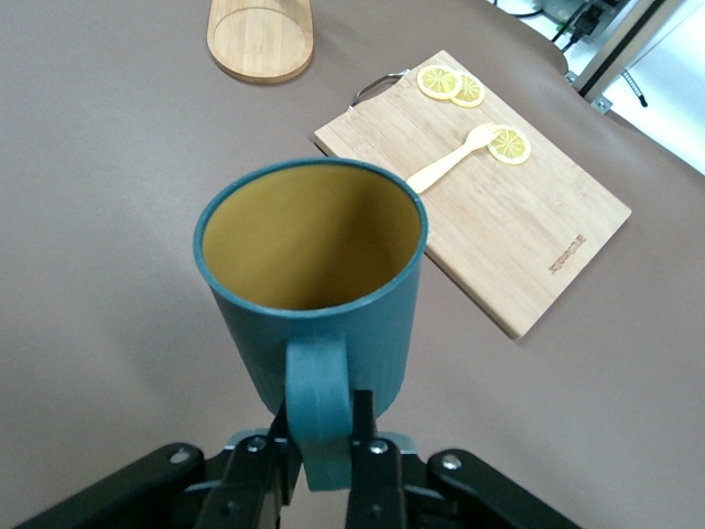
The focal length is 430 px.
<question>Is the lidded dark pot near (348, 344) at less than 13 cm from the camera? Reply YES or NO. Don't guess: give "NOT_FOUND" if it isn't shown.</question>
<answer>NOT_FOUND</answer>
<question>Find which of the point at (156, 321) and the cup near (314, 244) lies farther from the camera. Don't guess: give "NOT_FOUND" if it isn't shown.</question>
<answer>The point at (156, 321).</answer>
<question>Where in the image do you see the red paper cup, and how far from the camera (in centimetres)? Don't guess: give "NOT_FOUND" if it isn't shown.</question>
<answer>NOT_FOUND</answer>
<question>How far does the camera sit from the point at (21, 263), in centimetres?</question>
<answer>41.7 cm.</answer>
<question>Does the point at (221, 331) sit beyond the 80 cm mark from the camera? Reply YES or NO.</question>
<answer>NO.</answer>
